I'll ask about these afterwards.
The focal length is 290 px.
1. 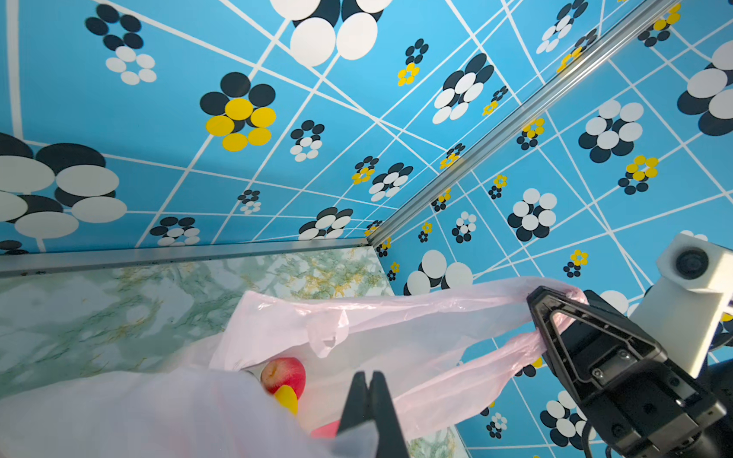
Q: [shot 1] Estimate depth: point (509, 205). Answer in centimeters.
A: 72.2 cm.
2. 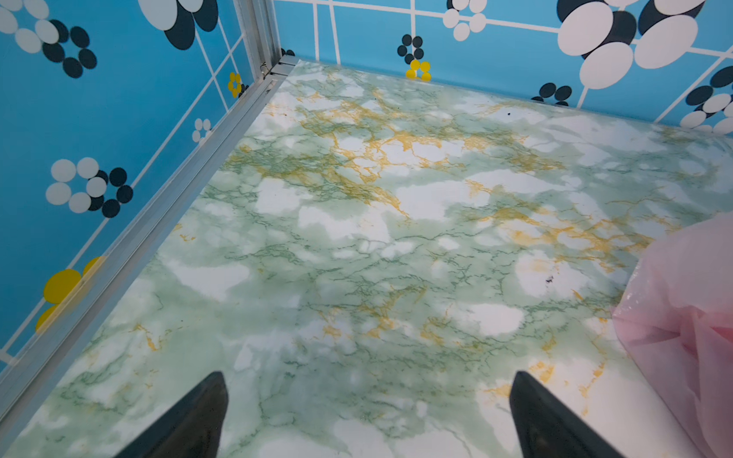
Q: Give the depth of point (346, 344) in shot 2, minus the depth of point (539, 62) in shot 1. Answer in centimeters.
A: -35.3 cm.
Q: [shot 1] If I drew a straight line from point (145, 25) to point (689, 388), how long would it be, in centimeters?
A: 48.5 cm.
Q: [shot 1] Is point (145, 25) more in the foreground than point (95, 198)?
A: Yes.
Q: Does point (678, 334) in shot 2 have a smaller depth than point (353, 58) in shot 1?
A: Yes.
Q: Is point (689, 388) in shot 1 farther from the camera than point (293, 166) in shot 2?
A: No.
